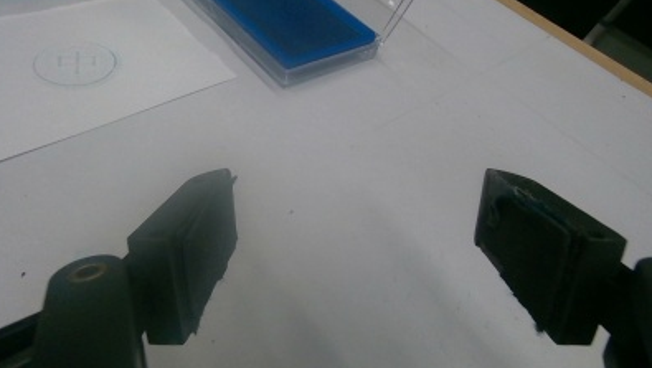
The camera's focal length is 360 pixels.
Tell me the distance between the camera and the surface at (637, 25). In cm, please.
It's about 126.0 cm away.

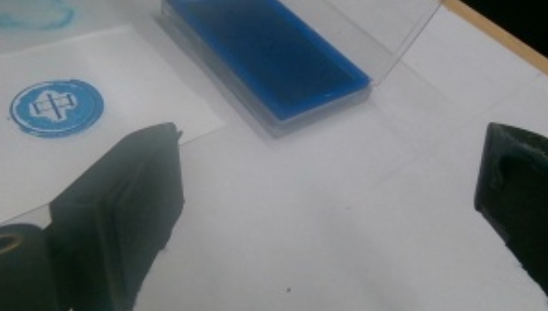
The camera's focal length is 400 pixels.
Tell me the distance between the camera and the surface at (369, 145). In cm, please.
It's about 25.2 cm away.

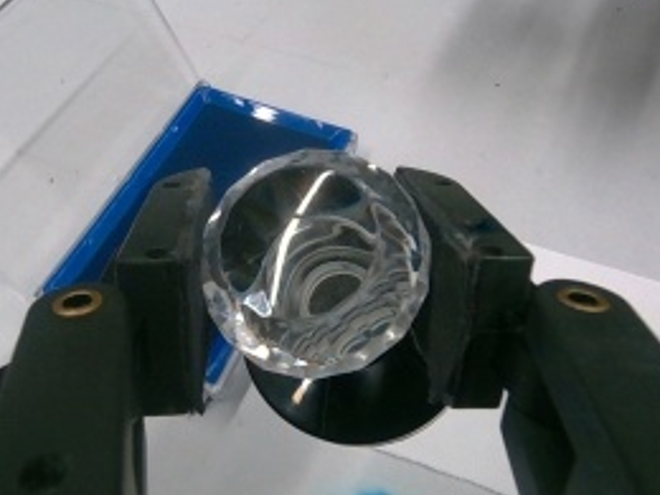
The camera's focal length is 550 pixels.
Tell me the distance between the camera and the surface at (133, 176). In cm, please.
It's about 24.3 cm away.

